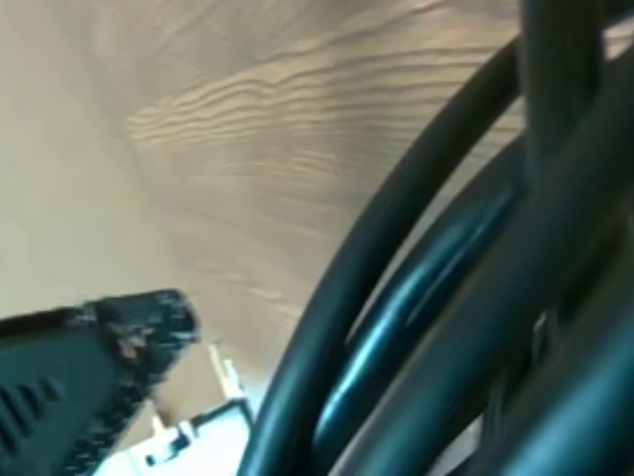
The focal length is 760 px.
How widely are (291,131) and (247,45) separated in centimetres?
5.3

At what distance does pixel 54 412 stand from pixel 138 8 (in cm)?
48.1

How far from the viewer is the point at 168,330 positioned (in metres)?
0.238

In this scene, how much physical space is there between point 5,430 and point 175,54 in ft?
1.357

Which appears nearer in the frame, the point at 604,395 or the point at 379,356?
the point at 604,395

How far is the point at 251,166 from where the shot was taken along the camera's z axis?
487 mm

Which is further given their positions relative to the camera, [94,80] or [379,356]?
[94,80]

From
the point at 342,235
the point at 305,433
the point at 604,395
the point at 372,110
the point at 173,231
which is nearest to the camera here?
the point at 604,395

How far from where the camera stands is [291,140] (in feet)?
1.327

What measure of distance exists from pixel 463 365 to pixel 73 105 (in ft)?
2.832

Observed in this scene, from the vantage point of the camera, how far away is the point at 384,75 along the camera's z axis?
293mm

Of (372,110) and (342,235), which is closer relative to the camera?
(372,110)

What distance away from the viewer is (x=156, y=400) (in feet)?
2.978

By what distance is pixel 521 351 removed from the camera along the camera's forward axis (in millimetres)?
62

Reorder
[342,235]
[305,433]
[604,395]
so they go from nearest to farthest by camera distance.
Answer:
[604,395]
[305,433]
[342,235]

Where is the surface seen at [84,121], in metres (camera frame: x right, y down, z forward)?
(-0.269, -0.133, 0.863)

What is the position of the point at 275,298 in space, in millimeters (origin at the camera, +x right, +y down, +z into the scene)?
(-32, 46, 563)

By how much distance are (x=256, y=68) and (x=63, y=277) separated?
0.539 meters

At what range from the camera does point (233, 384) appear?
92.7cm

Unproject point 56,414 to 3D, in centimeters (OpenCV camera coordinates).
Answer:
(-5.7, 3.9, 15.9)

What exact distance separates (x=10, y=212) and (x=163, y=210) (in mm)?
172

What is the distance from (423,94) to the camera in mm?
273

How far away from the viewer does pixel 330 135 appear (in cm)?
35.8
